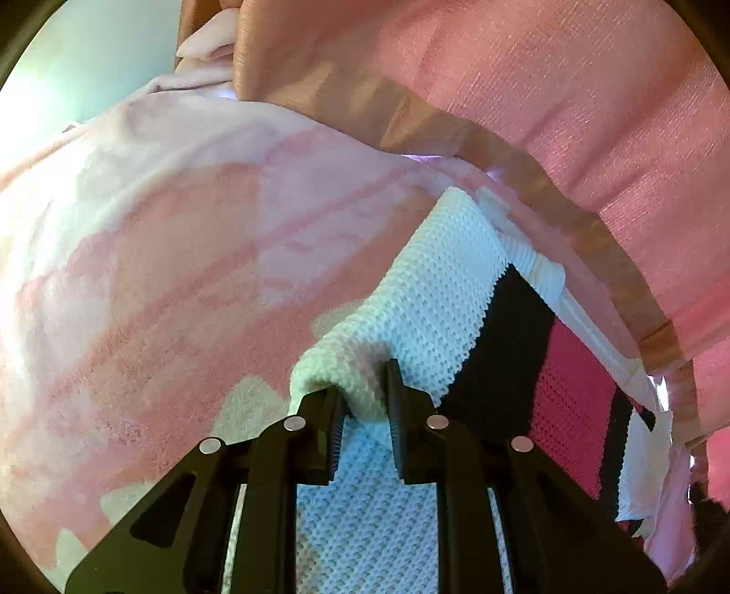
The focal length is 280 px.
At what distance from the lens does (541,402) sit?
0.145 metres

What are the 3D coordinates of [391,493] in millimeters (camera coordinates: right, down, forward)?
(13, 87, 104)

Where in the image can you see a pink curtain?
[548, 92]

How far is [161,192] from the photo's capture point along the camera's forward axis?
0.483 ft

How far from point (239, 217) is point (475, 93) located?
0.221m

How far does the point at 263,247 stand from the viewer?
0.152 meters

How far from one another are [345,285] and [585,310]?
25.7 centimetres

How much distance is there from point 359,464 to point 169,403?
8.9 centimetres

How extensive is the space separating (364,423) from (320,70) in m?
0.284

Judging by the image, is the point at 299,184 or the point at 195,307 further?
the point at 299,184

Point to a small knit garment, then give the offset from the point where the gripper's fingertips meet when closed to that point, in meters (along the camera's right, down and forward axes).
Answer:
(438, 283), offset (0.039, -0.042, 0.010)

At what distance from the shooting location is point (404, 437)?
7.4 cm

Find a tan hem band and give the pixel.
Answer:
(456, 133)

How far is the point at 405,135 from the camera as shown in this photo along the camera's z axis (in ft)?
0.789

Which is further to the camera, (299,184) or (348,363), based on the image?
(299,184)

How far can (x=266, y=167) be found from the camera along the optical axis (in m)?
0.186

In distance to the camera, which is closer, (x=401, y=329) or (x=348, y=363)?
(x=348, y=363)

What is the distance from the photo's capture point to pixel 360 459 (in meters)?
0.109

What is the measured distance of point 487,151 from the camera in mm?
229

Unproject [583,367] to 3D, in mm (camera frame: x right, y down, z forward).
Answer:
(180, 56, 173)
